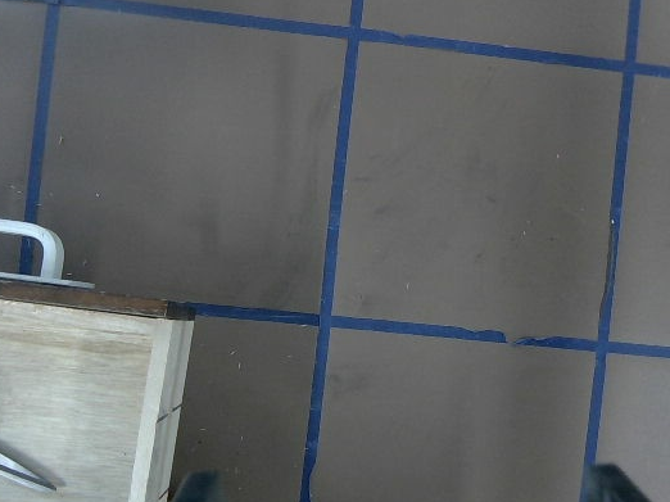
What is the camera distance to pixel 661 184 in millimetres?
503

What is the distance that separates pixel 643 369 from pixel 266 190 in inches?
14.01

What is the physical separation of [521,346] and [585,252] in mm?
97

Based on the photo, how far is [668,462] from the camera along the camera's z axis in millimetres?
503

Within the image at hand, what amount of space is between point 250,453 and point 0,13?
40.9cm

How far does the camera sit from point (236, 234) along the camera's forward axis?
492 millimetres

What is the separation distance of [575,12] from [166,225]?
0.386 m

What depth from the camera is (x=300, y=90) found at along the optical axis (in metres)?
0.494

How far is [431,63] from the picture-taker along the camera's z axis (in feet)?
1.630

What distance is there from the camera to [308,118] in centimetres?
49.4

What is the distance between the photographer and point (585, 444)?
501 millimetres

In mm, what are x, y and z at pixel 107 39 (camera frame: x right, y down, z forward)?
(-183, -171, 489)

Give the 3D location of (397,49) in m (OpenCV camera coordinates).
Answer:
(0.052, -0.167, 0.496)

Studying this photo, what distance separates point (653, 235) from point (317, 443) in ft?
1.103

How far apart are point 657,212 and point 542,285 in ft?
0.389

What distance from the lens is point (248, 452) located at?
492 millimetres

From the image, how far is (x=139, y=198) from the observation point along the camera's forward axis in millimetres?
490

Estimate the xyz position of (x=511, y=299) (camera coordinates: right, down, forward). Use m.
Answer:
(0.149, 0.041, 0.499)
